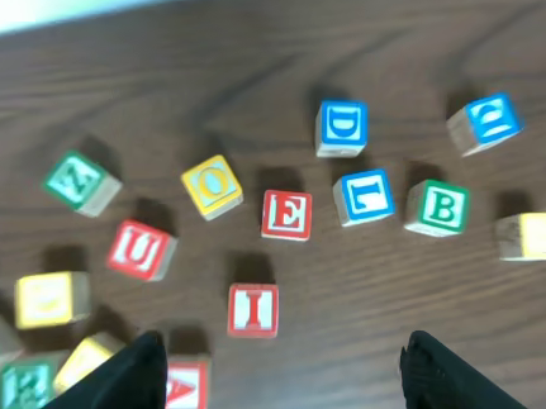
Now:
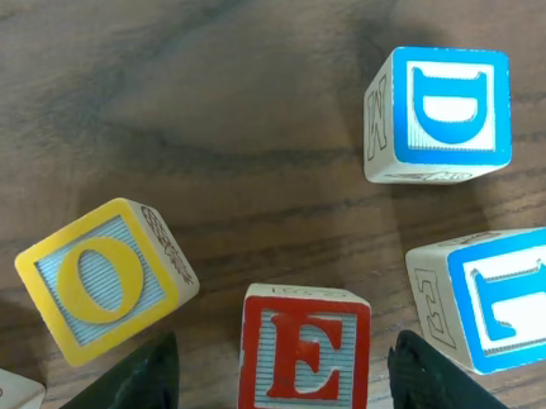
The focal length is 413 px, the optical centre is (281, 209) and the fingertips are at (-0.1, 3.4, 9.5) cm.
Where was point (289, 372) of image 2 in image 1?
[281, 217]
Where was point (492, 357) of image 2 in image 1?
[357, 217]
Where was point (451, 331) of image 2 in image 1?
[341, 207]
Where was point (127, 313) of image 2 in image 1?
[223, 194]
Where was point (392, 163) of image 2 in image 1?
[321, 145]
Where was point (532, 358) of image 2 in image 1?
[373, 218]
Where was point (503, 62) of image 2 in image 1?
[365, 106]
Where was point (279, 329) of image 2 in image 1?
[277, 202]
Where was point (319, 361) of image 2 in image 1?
[292, 212]
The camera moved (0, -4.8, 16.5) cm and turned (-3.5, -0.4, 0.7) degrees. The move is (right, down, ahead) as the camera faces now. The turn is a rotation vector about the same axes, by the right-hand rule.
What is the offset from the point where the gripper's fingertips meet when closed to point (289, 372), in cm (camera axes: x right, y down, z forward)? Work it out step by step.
In image 1: (281, 217)
Lens distortion: small
Corrected for the turn = (281, 217) rotated by (3.5, 0.4, -0.7) degrees = (284, 192)
Parallax in y = 192 - 372 = -180 px
Pixels from centre = 192 - 209 = -17 px
Depth = (focal length · move down - pixels from centre · move ahead) / parallax = (413 · (-4.8) - (-17) · 16.5) / (-180) = (-1982.4 - (-280.5)) / (-180) = -1701.9 / (-180) = 9.5 cm
Right of the camera = (x - centre x) · depth / focal length = (289 - 281) · 9.5 / 413 = 0.2 cm
Down from the camera = (y - centre y) · depth / focal length = (372 - 209) · 9.5 / 413 = 3.7 cm
Offset = (right, down, depth) - fingertips = (0.2, 3.7, 9.5) - (-0.1, 3.4, 9.5) = (0.3, 0.3, 0.0) cm
Would the fingertips close on that exact spot? yes
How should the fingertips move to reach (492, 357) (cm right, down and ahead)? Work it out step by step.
In image 1: (357, 217)
Lens distortion: small
Corrected for the turn = (357, 217) rotated by (3.5, 0.4, -0.7) degrees = (360, 191)
Parallax in y = 191 - 357 = -166 px
Pixels from centre = 191 - 209 = -18 px
Depth = (focal length · move down - pixels from centre · move ahead) / parallax = (413 · (-4.8) - (-18) · 16.5) / (-166) = (-1982.4 - (-297)) / (-166) = -1685.4 / (-166) = 10.2 cm
Right of the camera = (x - centre x) · depth / focal length = (492 - 281) · 10.2 / 413 = 5.2 cm
Down from the camera = (y - centre y) · depth / focal length = (357 - 209) · 10.2 / 413 = 3.7 cm
Offset = (right, down, depth) - fingertips = (5.2, 3.7, 10.2) - (-0.1, 3.4, 9.5) = (5.3, 0.3, 0.7) cm
Would the fingertips close on that exact spot? no
